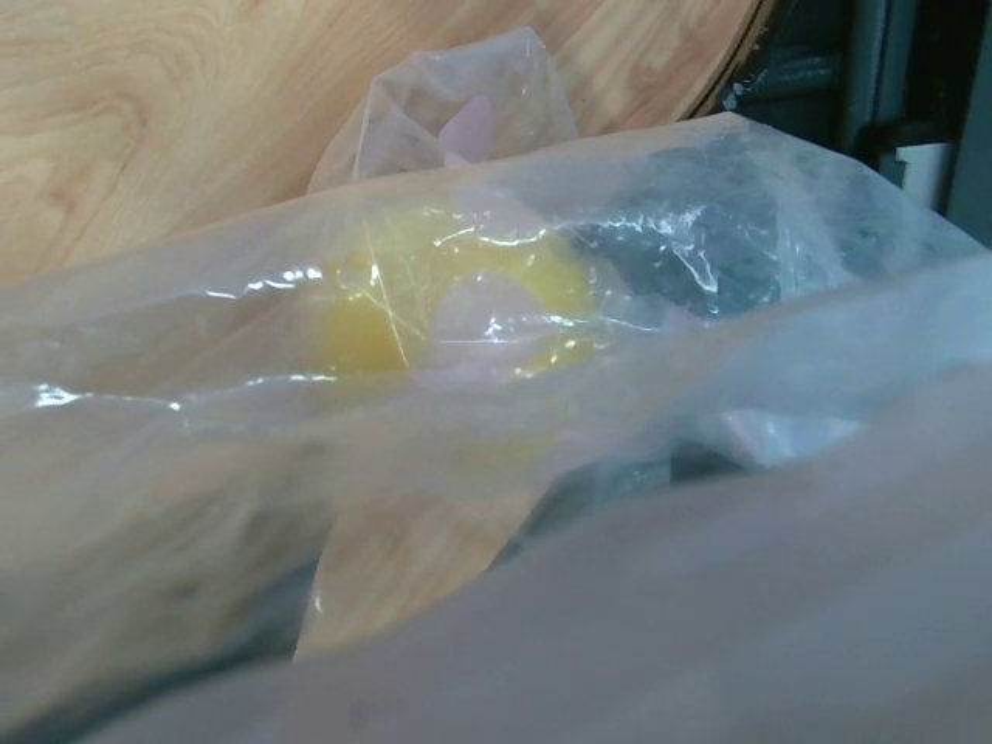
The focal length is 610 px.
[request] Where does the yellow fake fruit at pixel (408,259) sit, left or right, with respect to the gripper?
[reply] Left
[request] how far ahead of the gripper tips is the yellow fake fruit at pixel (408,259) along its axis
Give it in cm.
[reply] 5.3 cm
